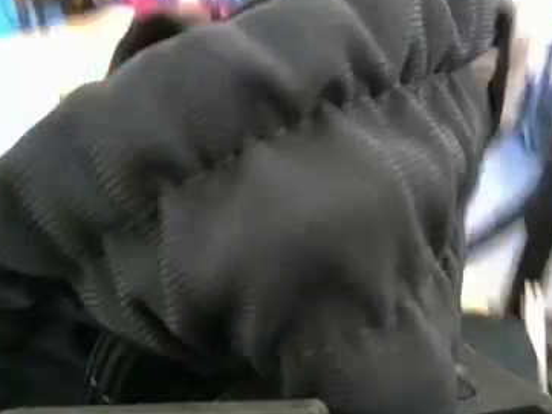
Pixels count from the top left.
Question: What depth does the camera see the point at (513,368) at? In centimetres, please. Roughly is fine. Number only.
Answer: 47

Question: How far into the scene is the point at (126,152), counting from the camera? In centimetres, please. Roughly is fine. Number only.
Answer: 7

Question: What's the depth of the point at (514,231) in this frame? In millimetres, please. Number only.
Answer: 616

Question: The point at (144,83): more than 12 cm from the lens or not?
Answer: Nope

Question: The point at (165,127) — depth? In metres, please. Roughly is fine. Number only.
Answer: 0.07

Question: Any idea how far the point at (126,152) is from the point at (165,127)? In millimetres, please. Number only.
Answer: 7

